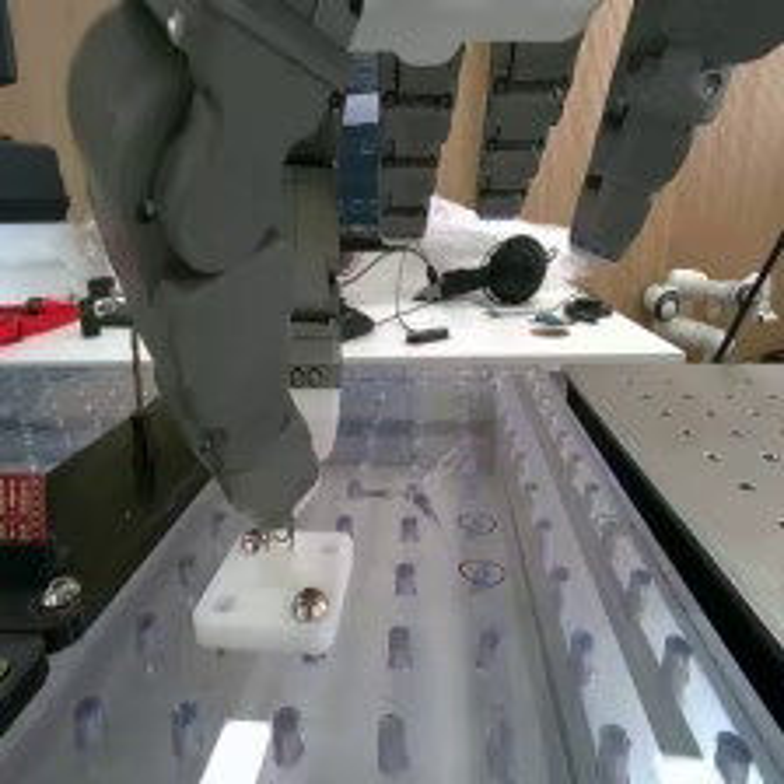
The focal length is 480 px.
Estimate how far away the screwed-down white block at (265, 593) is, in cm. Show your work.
Physical size ≈ 4.0 cm
Edge pixels: (204, 593), (344, 593)
Size in the image = 344 − 204 = 140 px
Depth = focal length × physical size ÷ size in the image = 480 × 4.0 ÷ 140 = 13.7 cm
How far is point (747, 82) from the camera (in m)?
2.174
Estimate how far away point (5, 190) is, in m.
1.075
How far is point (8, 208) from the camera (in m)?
1.082
